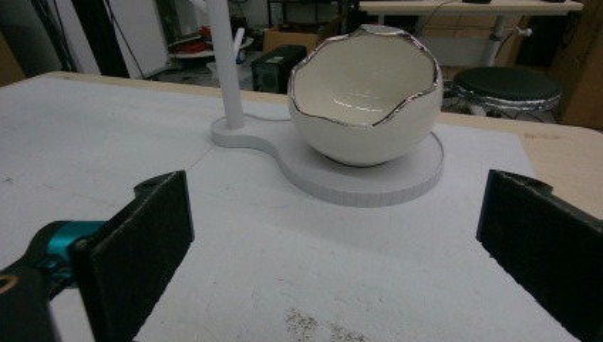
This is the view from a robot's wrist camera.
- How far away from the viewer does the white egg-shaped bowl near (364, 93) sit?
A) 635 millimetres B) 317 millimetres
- B) 317 millimetres
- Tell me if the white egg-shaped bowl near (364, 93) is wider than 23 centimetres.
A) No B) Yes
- A) No
